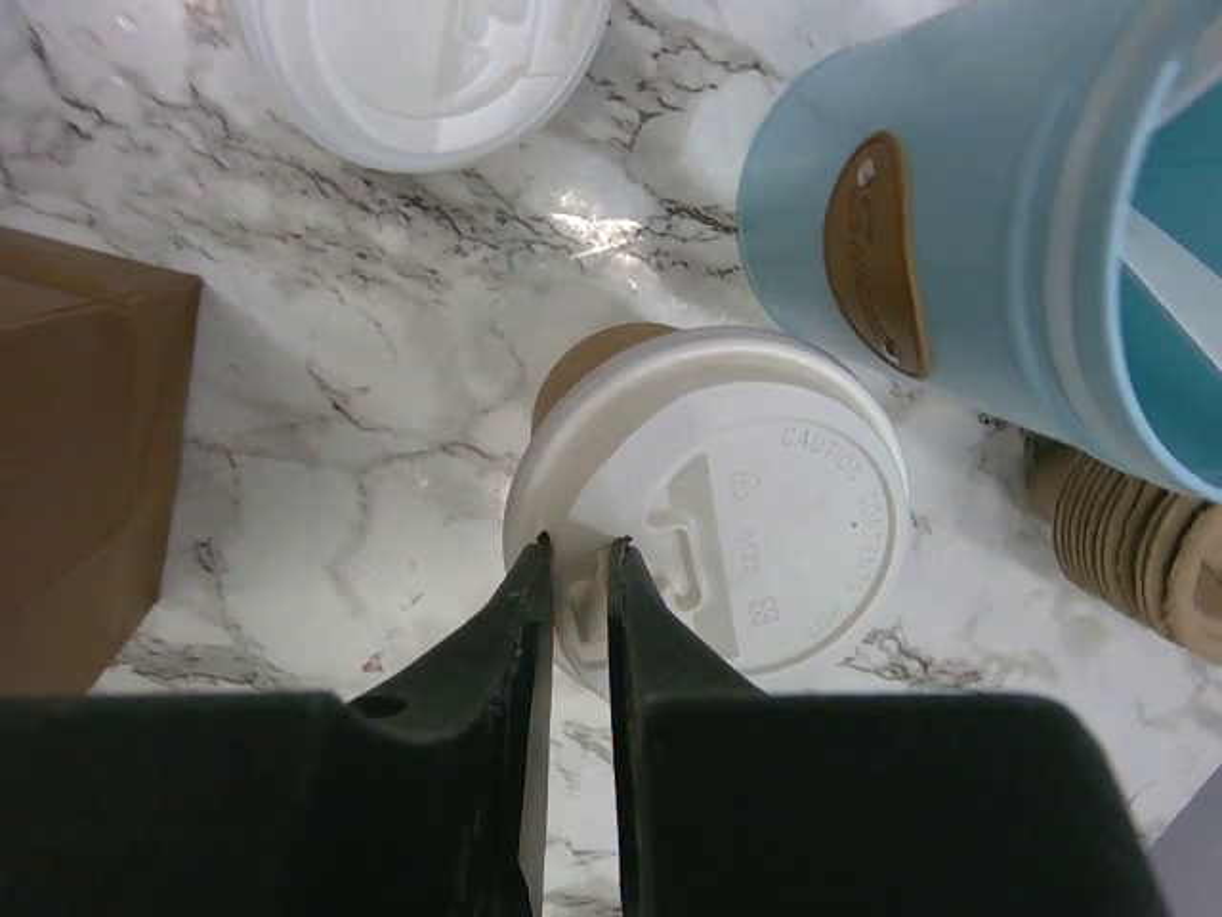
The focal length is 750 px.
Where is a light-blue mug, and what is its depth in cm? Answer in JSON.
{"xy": [982, 195], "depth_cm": 13.5}
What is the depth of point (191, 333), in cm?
22.5
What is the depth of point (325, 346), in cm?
23.9
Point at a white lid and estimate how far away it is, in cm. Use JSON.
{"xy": [396, 85], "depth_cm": 18.6}
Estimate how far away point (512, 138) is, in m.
0.187
